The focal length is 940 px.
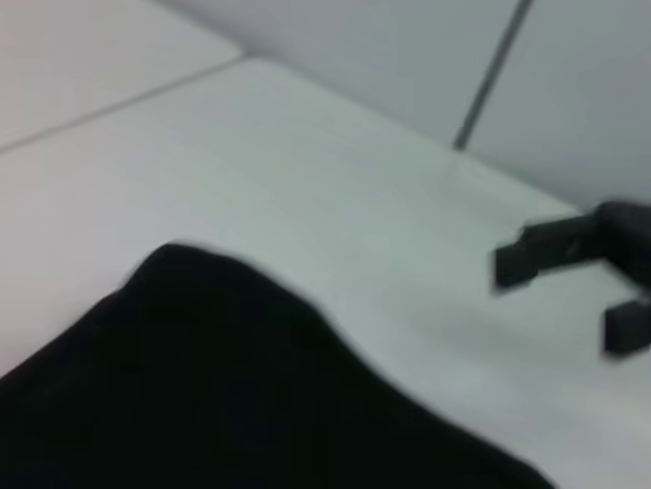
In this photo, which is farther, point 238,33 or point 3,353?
point 238,33

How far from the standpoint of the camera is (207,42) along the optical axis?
0.818 metres

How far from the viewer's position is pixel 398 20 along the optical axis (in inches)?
31.30

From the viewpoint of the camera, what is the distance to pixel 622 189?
0.781 m

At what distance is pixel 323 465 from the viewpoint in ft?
1.291

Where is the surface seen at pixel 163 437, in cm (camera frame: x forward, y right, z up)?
(38.0, -6.3, -7.6)

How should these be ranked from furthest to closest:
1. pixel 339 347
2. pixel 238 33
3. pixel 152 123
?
1. pixel 238 33
2. pixel 152 123
3. pixel 339 347

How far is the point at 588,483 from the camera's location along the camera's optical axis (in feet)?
1.505

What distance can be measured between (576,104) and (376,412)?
42.9 cm

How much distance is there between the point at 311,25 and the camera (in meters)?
0.824

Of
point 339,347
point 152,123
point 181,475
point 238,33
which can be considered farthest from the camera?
point 238,33

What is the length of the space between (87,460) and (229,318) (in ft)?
0.378

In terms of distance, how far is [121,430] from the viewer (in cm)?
37.5

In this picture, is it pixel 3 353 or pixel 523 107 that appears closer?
pixel 3 353

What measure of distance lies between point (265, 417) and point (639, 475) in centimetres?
20.4

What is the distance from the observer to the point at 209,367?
16.58 inches

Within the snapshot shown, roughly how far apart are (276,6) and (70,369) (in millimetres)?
508

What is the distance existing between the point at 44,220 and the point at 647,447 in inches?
13.33

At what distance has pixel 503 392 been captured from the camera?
0.504 m

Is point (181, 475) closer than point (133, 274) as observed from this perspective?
Yes

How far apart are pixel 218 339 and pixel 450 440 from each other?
0.116 metres

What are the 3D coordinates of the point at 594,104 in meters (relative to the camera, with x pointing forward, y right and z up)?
(0.764, 0.222, 0.115)

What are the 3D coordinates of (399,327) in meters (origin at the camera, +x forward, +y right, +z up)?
(0.525, 0.041, -0.046)
